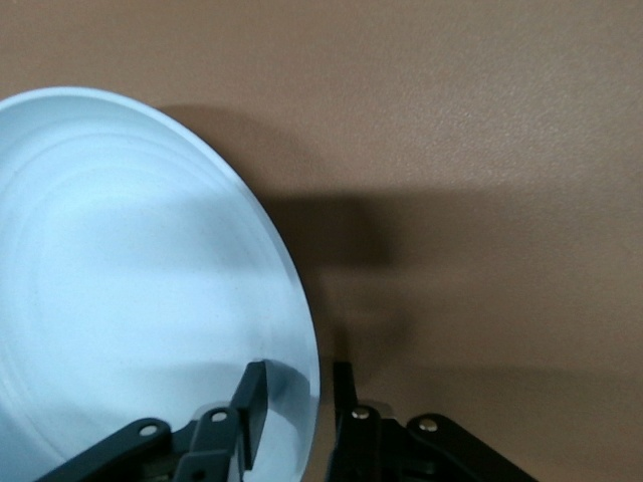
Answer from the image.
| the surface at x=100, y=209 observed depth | 16.6 cm. |
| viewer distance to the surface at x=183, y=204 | 15.5 cm. |
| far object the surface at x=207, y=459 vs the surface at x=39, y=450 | The surface at x=39, y=450. |
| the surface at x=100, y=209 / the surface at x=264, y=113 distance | 8.3 cm. |
